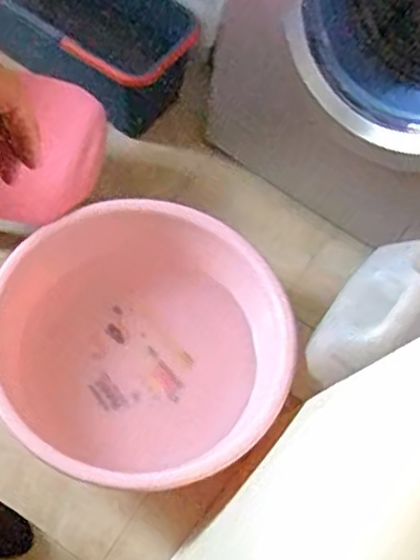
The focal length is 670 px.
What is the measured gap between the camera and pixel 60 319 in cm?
121.5

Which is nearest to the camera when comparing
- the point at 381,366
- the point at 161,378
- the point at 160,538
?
the point at 381,366

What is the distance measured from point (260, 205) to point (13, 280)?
525mm

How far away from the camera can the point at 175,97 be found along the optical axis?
1.48 m

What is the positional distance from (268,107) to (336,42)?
0.740 feet

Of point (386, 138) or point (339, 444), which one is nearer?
point (339, 444)

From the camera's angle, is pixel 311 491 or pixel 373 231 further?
pixel 373 231

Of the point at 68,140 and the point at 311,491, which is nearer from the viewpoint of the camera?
the point at 311,491

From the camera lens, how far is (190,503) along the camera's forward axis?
1110 millimetres

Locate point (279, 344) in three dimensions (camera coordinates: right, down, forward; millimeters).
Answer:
(116, 113, 1162)

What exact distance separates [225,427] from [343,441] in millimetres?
308

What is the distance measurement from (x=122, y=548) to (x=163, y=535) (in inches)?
2.85

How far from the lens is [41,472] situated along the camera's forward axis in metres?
1.12

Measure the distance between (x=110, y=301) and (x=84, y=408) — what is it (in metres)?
0.21

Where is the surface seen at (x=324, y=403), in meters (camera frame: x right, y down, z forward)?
(0.151, 0.167, 0.905)

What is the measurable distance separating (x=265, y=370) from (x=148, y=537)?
1.134 feet

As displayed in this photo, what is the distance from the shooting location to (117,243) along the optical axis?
1.25 meters

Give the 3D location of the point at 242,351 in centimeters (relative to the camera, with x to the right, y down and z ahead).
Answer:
(5.6, 12.7, 118.5)

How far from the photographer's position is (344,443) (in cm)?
87.8

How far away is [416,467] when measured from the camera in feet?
2.65

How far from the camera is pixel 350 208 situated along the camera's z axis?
134.4 centimetres

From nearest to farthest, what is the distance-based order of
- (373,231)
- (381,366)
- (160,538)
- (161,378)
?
1. (381,366)
2. (160,538)
3. (161,378)
4. (373,231)

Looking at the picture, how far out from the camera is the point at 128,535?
1070 millimetres
